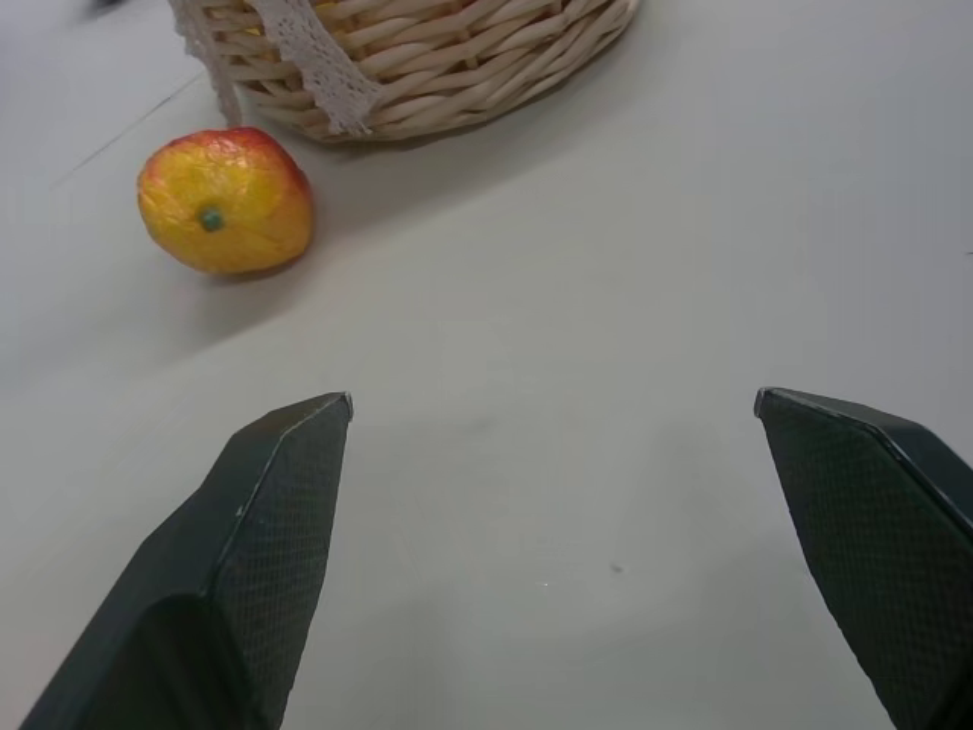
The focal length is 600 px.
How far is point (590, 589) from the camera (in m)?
0.125
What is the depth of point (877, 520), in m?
0.071
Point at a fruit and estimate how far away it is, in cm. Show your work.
Location: (224, 196)
Edge pixels: (140, 209), (310, 194)
Span in pixels = √((310 − 140)² + (209 − 194)²) = 171 px
Physical span ≈ 5.3 cm
Distance from the camera = focal length × physical span / span in pixels = 600 × 5.3 / 171 = 18.6 cm
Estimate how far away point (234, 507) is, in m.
0.063
